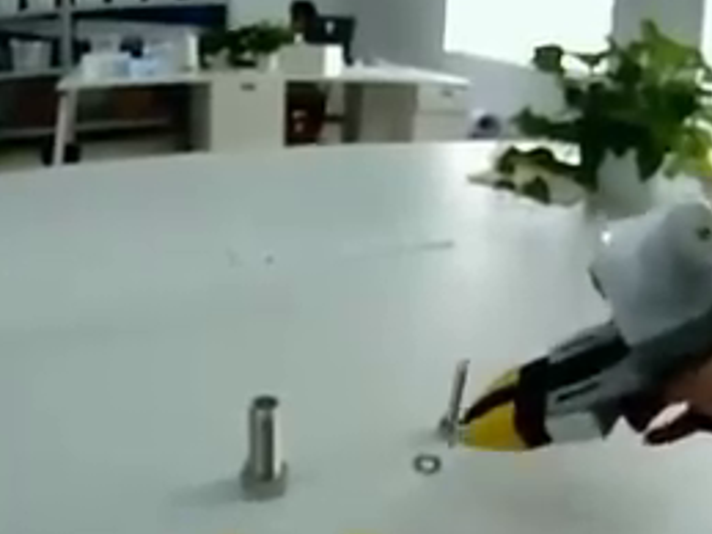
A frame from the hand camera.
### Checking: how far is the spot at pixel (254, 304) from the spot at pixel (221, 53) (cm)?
313.1cm

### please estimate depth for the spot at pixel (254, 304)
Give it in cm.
58.8cm

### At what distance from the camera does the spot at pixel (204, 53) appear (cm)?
334.1cm

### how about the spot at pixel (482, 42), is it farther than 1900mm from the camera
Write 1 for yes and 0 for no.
1

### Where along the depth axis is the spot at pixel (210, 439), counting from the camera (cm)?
39.4cm

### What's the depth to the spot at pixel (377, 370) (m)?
0.496m

